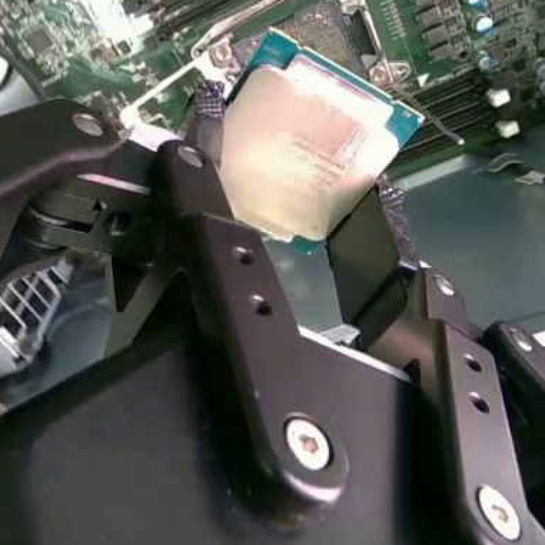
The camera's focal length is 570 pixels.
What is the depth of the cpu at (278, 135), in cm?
14.9
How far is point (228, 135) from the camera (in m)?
0.141
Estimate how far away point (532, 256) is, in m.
0.248
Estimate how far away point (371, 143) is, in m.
0.142
